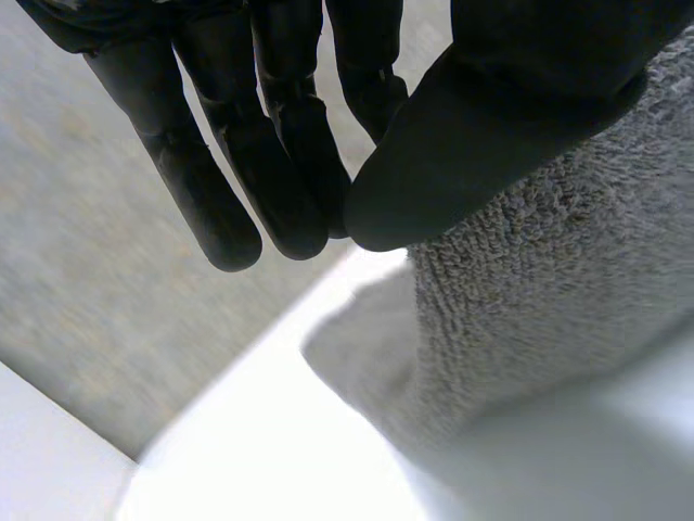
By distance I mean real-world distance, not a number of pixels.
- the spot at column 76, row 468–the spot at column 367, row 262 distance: 49.2 cm
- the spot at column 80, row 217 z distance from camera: 61.7 cm
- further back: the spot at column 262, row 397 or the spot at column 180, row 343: the spot at column 180, row 343
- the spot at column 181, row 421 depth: 66.1 cm
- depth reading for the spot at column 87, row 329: 64.3 cm
